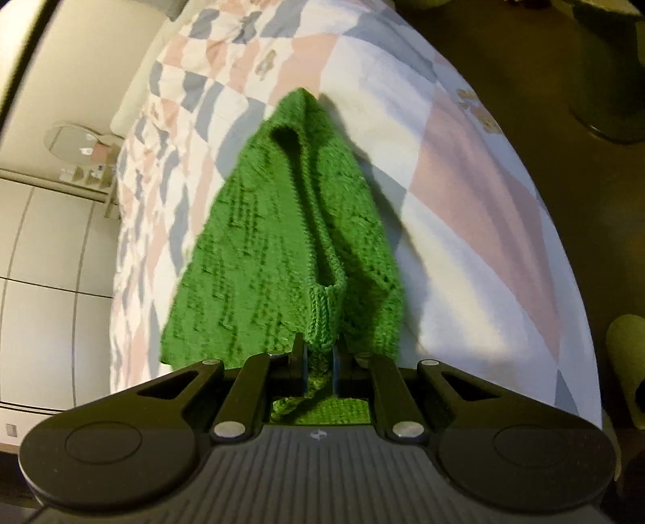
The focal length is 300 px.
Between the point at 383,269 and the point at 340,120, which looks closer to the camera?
the point at 383,269

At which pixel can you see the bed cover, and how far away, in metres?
[443, 169], 0.166 metres

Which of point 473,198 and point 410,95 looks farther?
point 410,95

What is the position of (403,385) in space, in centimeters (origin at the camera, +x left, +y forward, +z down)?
(-2.2, 7.7, 3.0)

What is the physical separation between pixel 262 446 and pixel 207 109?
0.694 meters

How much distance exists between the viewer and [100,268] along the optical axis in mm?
1879

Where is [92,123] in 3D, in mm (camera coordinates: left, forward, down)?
(1523, 1384, -1009)

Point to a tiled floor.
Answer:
(44, 250)

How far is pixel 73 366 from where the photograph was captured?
4.901 feet

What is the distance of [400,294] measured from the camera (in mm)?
145

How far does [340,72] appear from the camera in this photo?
0.806ft

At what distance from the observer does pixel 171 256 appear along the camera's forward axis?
57.7 cm

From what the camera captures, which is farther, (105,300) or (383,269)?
(105,300)

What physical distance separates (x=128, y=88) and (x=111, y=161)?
0.660m

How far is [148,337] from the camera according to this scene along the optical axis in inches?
24.40

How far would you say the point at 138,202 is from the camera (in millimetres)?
1054

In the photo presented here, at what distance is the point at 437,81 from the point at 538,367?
0.793 feet

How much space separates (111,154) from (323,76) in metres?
2.113

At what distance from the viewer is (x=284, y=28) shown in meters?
0.380
